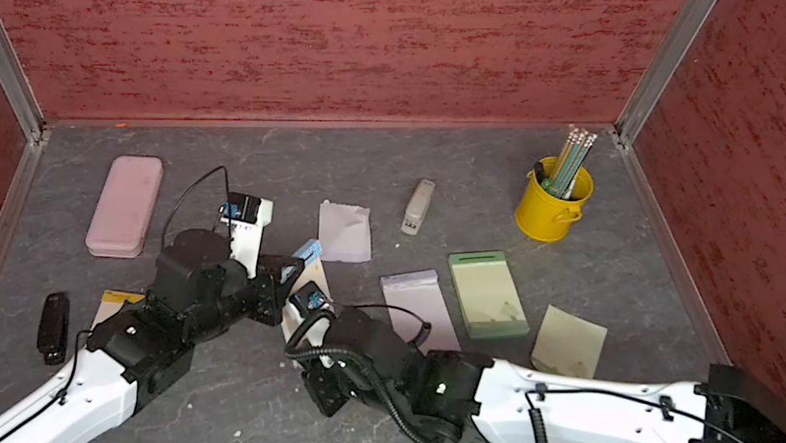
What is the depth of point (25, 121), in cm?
123.6
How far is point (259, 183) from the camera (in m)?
1.15
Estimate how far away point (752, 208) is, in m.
0.94
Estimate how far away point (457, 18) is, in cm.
107.5
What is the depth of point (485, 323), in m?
0.96
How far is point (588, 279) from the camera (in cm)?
102.5
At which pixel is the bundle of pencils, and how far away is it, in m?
(576, 144), 0.979 m
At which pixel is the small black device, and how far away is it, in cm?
(57, 310), 94.1 cm
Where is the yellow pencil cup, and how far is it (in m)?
(543, 216), 1.018 m
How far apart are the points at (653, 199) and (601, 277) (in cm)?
27.0
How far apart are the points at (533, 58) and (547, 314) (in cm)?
47.0
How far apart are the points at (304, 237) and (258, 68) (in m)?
0.33
